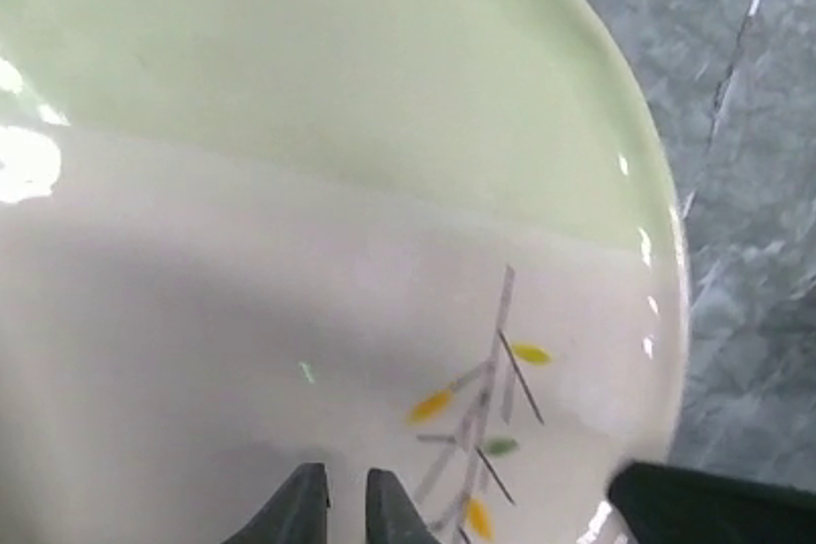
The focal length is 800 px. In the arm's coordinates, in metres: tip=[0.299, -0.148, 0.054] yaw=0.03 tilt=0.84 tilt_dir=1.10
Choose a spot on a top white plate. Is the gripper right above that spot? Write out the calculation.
Top white plate: pixel (181, 197)
Spot straight below the gripper: (270, 440)
Error right in the image ≈ -0.019 m
Error up in the image ≈ 0.055 m
Image right, in the arm's axes = (cos(yaw), sin(yaw)) = (cos(0.03), sin(0.03)) = (1.000, 0.030)
Image up, in the arm's axes = (-sin(yaw), cos(yaw)) = (-0.030, 1.000)
Move = error right * image right + error up * image up = -0.019 * (1.000, 0.030) + 0.055 * (-0.030, 1.000) = (-0.021, 0.054) m
Goal = tip + move = (0.299, -0.148) + (-0.021, 0.054) = (0.278, -0.094) m
Length of the move = sqrt((-0.021)^2 + 0.054^2) = 0.058 m
Lined up (within 0.02 m)? 0.058 >= 0.02, so no
